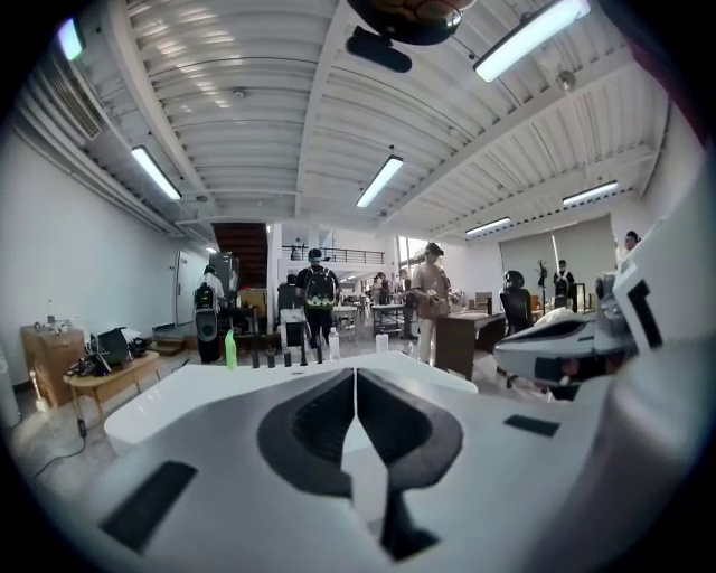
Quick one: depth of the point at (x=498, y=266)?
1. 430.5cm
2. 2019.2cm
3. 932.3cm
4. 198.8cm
1.
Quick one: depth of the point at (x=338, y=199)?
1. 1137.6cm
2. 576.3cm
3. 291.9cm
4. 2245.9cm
3.
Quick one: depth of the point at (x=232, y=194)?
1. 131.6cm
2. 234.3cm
2.
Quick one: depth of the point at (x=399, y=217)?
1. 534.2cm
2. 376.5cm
2.
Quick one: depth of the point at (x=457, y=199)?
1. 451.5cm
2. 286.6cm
2.
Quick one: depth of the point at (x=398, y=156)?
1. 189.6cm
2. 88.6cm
1.
